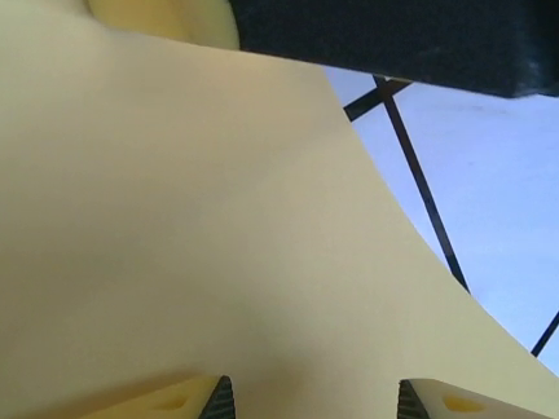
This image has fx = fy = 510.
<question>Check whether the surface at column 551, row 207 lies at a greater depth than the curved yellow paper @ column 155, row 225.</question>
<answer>yes</answer>
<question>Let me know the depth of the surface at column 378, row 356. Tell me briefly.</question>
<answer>12.2 cm.</answer>
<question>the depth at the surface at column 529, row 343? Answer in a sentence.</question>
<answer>It's roughly 16.0 cm from the lens.</answer>
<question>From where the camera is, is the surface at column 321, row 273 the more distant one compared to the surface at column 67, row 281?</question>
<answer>yes</answer>
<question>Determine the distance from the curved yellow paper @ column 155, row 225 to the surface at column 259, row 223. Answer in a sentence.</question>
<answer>I'd say 2.2 cm.</answer>
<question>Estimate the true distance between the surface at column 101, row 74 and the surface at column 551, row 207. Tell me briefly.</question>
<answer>About 15.1 cm apart.</answer>
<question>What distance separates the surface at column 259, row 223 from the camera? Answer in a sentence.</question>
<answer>I'd estimate 10.4 cm.</answer>
